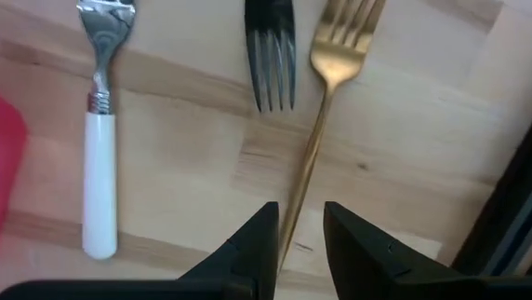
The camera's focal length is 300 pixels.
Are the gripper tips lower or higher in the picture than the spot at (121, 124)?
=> In the picture, the gripper tips appear lower than the spot at (121, 124).
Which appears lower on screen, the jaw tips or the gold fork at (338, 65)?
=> In the picture, the jaw tips appear lower than the gold fork at (338, 65).
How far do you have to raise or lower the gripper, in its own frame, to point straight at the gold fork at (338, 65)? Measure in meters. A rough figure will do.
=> The gripper should go 0.05 metres up.
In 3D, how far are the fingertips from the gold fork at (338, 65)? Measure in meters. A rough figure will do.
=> 0.09 metres away.
